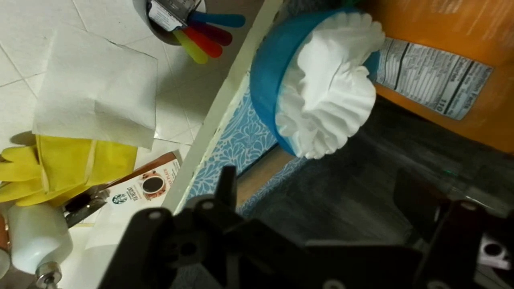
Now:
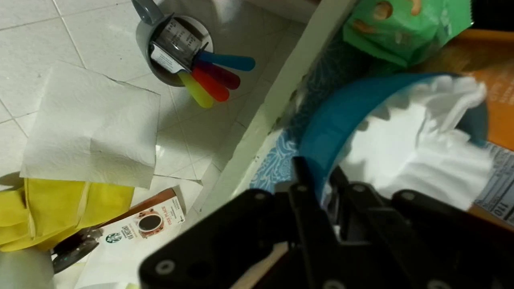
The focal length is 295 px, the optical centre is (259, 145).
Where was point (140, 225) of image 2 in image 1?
[144, 187]
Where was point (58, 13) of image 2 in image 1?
out of view
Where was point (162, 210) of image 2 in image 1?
[163, 173]
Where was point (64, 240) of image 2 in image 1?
[75, 197]
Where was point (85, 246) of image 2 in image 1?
[94, 204]
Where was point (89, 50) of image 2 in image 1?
[90, 13]
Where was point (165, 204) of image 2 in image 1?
[166, 166]
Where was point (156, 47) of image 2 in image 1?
[153, 4]
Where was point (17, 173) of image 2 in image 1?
[29, 132]
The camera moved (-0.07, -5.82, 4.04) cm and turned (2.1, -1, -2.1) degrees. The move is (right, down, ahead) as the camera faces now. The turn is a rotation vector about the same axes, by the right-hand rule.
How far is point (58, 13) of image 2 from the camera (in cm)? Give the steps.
In image 1: out of view, so can't triangulate
Depth ~ 37.9 cm
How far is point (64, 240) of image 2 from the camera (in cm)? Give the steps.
In image 1: (75, 197)
Lens distortion: small
Without the rotation = (75, 197) rotated by (-2.1, 1, 2.1) degrees = (79, 201)
Parallax in y = 201 - 240 = -39 px
Pixels from centre = 201 - 145 = 56 px
Depth = (focal length * move down - pixels from centre * move ahead) / parallax = (295 * (-5.82) - 56 * 4.04) / (-39) = (-1716.9 - 226.24) / (-39) = -1943.14 / (-39) = 49.8 cm
